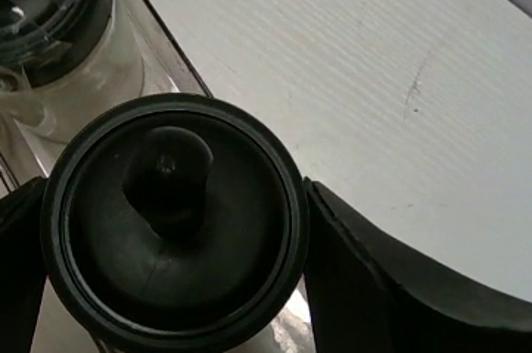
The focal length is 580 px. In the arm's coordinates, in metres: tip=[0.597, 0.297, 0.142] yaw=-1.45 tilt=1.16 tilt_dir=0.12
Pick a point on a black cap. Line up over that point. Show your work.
Black cap: pixel (174, 224)
Going straight down, the gripper lands at: (177, 194)
Error right in the image ≈ 0.001 m
Error up in the image ≈ -0.013 m
Image right, in the arm's axes = (cos(yaw), sin(yaw)) = (cos(-1.45), sin(-1.45)) = (0.121, -0.993)
Image up, in the arm's axes = (-sin(yaw), cos(yaw)) = (0.993, 0.121)
Move = error right · image right + error up · image up = 0.001 · (0.121, -0.993) + (-0.013) · (0.993, 0.121) = (-0.013, -0.003) m
Target = tip + move = (0.597, 0.297) + (-0.013, -0.003) = (0.584, 0.294) m
Length of the move = √((-0.013)² + (-0.003)²) = 0.013 m
Lined up before moving (within 0.02 m)? 0.013 < 0.02, so yes
